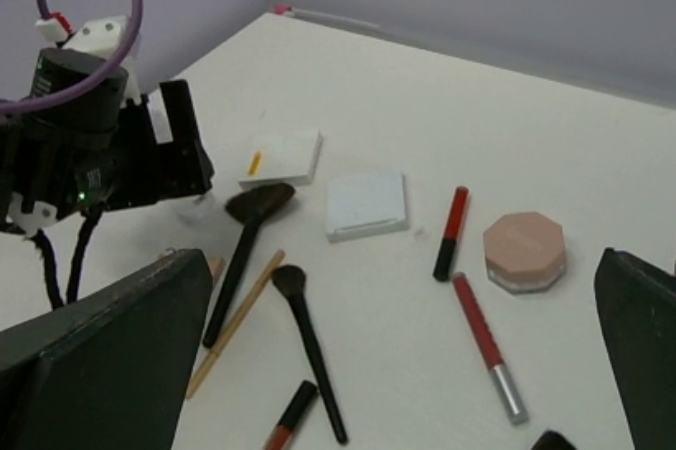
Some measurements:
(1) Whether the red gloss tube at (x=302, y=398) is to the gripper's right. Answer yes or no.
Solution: No
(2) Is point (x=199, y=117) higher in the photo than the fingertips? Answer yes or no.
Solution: Yes
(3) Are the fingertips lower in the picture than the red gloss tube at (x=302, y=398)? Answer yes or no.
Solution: No
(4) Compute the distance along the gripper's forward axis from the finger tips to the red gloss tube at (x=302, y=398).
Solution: 0.102 meters
